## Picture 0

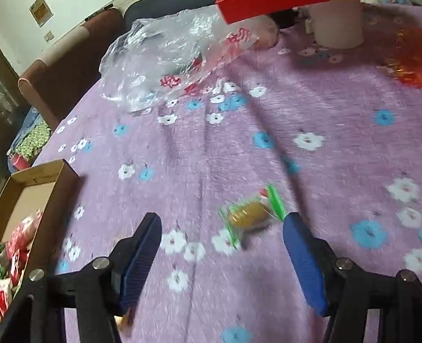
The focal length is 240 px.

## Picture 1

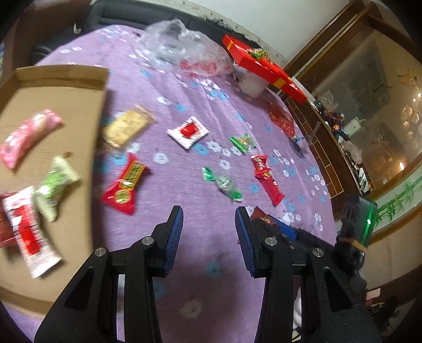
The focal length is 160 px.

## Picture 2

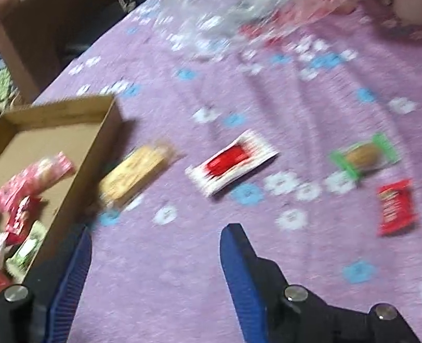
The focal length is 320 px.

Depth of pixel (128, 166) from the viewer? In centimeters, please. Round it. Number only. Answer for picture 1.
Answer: 16
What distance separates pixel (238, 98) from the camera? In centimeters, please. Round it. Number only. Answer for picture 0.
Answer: 25
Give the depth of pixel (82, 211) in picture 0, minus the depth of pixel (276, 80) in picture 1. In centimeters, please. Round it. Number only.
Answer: -10
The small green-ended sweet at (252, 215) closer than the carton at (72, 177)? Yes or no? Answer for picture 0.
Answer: yes
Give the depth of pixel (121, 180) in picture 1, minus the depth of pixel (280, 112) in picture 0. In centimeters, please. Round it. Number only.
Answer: -9
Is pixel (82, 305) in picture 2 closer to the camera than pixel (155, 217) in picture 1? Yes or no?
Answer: no
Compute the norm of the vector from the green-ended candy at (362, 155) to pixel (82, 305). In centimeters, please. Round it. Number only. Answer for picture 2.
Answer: 25
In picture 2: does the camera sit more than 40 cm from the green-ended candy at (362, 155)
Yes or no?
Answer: no
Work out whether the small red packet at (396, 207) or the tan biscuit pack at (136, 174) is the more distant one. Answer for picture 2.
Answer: tan biscuit pack
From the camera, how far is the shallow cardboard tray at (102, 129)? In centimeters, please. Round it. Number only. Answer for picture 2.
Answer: 32
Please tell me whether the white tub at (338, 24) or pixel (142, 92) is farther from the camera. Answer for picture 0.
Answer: pixel (142, 92)
